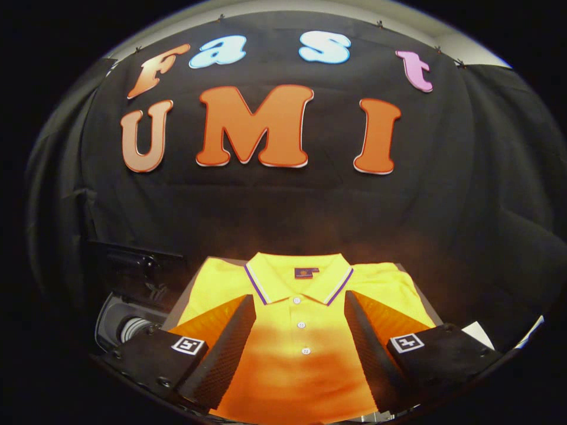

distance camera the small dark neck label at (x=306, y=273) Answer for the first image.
0.286 m.
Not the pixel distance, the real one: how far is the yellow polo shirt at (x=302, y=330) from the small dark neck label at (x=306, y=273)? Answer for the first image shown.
0.116 m.
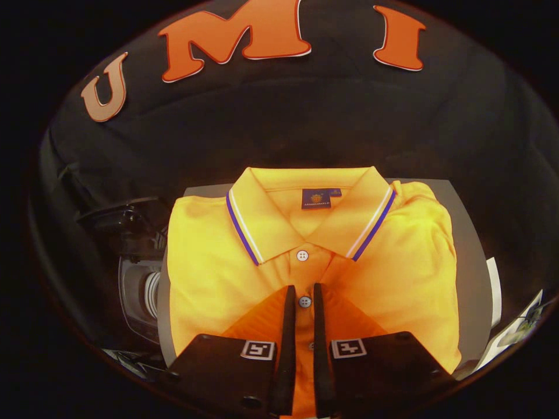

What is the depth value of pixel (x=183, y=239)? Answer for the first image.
0.735 m.
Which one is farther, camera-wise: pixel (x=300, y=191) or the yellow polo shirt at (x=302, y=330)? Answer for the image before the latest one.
Pixel (x=300, y=191).
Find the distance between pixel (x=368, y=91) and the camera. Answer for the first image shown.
0.491 m.
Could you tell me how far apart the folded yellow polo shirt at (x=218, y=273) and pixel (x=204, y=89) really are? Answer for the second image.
0.520 m.
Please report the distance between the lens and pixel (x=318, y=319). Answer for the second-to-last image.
0.199 m.
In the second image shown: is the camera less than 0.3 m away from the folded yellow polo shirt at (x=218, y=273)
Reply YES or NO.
YES.
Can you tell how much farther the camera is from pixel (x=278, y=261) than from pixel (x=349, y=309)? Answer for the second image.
0.065 m.
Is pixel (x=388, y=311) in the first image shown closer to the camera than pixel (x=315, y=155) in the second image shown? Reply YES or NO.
YES.
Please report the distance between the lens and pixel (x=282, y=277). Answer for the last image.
0.152 m.
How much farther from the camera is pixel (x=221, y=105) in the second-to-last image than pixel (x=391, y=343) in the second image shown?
0.472 m.
